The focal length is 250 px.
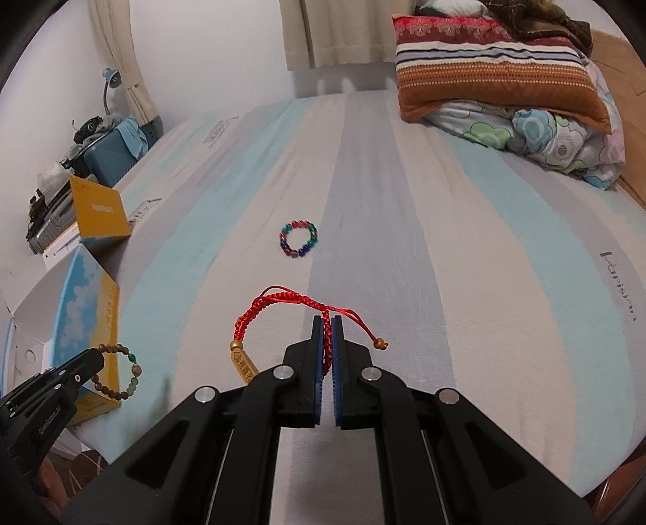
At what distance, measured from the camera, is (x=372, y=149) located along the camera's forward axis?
0.557m

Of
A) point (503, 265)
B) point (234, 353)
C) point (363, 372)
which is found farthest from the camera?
point (503, 265)

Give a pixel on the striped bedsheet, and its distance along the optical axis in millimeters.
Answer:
[444, 283], 268 millimeters

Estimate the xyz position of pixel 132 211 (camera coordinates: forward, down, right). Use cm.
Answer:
(55.8, -15.7, -59.2)

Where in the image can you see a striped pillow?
(485, 69)

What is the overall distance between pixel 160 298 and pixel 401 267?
0.340m

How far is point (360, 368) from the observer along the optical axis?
8.5 centimetres

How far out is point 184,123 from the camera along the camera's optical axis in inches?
39.45

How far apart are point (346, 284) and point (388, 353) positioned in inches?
3.74

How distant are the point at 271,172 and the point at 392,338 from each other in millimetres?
450

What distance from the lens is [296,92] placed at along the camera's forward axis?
966 millimetres

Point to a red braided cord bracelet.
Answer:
[275,307]

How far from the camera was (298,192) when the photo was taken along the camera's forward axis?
0.450 m

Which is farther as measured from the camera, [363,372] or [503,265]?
[503,265]

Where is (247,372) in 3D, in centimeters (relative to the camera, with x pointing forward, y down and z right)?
(11.6, 5.7, -4.3)

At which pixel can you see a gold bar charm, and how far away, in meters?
(244, 364), 0.120 meters

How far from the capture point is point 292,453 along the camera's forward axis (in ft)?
0.561

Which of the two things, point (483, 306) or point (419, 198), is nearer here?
point (483, 306)

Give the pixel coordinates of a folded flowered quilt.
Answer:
(545, 133)

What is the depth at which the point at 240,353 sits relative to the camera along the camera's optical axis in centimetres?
12.6

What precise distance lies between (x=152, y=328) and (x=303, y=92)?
1136 mm

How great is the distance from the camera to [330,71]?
878 mm
